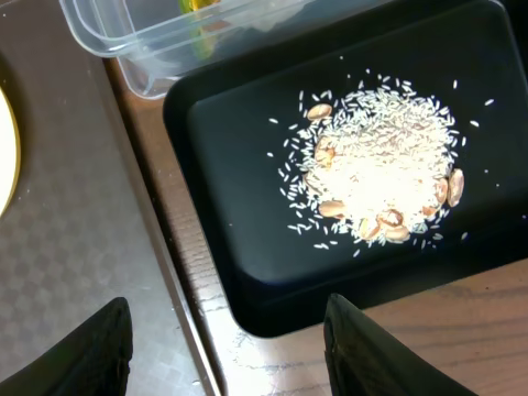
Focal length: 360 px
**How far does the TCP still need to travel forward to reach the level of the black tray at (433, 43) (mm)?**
215

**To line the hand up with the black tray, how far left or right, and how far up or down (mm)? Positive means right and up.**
[+156, +66]

